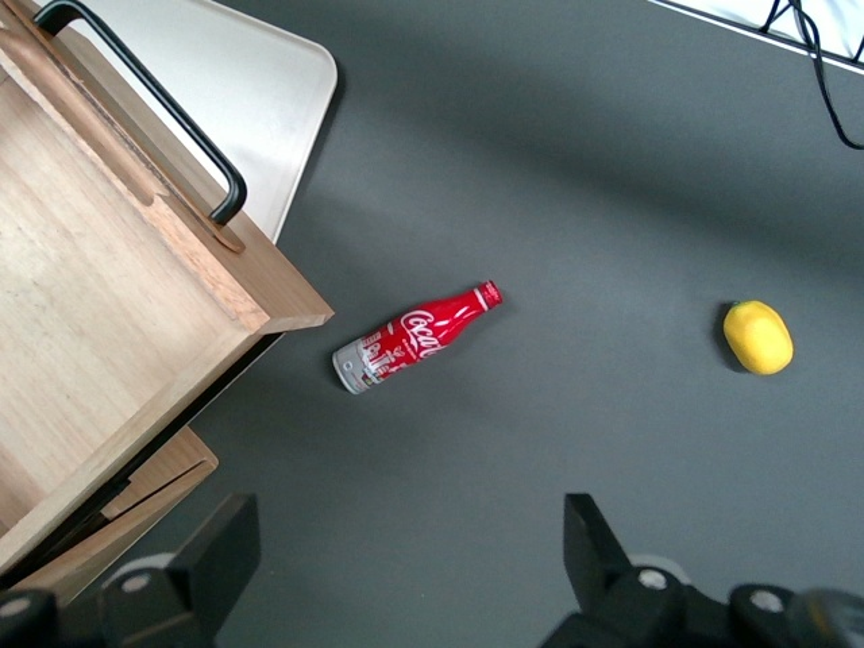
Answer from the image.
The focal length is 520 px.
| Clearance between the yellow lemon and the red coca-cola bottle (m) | 0.238 |
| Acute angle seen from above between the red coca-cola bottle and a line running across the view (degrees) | 29 |
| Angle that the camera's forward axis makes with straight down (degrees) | 6 |
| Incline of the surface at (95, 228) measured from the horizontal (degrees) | 6 |
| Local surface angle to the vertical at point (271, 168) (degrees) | 89 |
